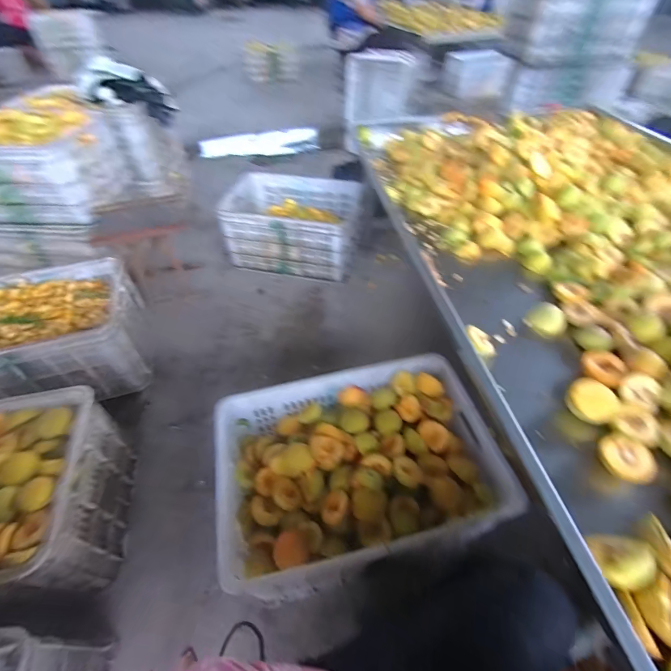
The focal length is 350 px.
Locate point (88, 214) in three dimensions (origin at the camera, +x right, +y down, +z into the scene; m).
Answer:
(-0.877, -0.429, 1.238)

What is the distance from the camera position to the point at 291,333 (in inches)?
48.42

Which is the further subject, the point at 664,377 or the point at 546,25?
the point at 546,25

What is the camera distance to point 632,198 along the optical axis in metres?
0.878

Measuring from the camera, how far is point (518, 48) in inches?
60.37

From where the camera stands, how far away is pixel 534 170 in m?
0.878

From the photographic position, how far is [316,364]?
114.4 cm

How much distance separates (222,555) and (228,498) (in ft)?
0.310

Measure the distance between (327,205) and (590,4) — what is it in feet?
4.016

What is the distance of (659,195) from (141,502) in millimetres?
1497

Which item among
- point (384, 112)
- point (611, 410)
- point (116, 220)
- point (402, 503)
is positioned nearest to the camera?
point (611, 410)

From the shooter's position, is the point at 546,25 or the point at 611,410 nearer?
the point at 611,410

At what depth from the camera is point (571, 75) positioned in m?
1.516

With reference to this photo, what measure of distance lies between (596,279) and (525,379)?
301 mm

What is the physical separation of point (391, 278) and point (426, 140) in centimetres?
47.8

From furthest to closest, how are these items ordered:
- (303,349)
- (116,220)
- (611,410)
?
(116,220) > (303,349) > (611,410)

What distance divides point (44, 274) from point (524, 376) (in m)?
1.380

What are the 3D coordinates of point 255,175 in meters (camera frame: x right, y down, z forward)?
(-0.342, -0.686, 1.493)

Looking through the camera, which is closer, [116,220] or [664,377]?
[664,377]

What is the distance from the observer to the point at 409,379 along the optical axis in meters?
0.786

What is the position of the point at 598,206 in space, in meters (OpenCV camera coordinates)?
(0.658, -0.321, 0.870)

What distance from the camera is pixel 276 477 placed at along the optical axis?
2.237 ft

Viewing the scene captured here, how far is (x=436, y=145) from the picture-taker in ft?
3.647
